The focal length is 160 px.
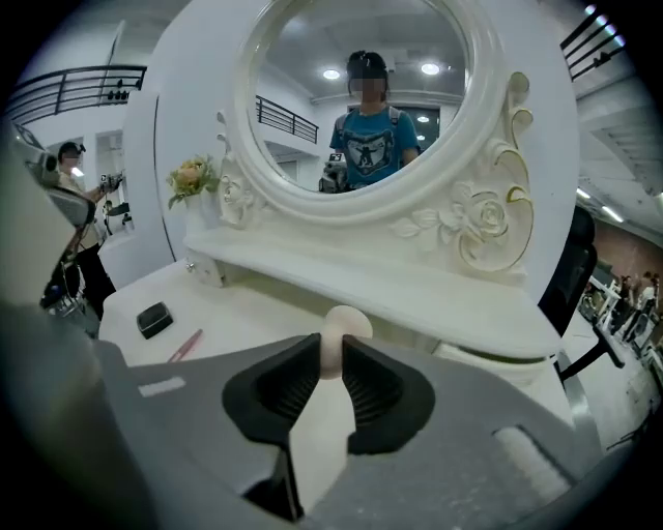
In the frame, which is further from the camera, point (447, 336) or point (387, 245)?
point (387, 245)

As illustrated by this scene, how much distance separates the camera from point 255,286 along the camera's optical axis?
32.1 centimetres

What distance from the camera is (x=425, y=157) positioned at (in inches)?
6.51

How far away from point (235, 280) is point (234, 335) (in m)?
0.167

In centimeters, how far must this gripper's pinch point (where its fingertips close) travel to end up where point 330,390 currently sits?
10.3

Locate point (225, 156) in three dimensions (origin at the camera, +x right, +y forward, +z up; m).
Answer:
(-0.264, 0.306, 0.261)

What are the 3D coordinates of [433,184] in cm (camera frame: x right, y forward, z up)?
(13.4, 17.0, 9.9)

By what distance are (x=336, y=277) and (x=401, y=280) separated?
0.085 metres

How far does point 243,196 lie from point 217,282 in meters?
0.210

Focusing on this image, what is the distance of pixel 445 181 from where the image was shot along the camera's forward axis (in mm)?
162

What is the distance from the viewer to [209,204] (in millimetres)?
420

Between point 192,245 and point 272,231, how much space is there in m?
0.201

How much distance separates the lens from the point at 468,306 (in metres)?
0.140

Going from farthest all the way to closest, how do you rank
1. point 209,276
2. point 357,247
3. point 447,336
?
1. point 209,276
2. point 357,247
3. point 447,336

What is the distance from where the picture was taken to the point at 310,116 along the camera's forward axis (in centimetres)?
319.7

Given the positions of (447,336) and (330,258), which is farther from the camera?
(330,258)

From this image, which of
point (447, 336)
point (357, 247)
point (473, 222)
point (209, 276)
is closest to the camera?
point (447, 336)

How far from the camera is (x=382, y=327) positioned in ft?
0.762

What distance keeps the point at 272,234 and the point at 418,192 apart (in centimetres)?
29.1

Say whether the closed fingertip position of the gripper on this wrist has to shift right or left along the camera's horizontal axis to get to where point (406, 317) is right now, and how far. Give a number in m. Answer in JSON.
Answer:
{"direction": "right", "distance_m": 0.080}

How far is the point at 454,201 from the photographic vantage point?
0.170 m

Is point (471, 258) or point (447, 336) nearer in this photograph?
point (447, 336)

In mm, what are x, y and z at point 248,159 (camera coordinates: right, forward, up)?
(-174, 275, 213)

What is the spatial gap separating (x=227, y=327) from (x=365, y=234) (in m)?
0.271

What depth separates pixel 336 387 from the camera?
0.150 m

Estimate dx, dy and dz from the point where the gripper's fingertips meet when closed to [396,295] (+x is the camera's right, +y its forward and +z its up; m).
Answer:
(0.080, 0.058, 0.014)

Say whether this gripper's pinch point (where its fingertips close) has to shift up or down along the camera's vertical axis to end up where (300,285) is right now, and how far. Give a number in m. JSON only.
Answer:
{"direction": "up", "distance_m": 0.022}
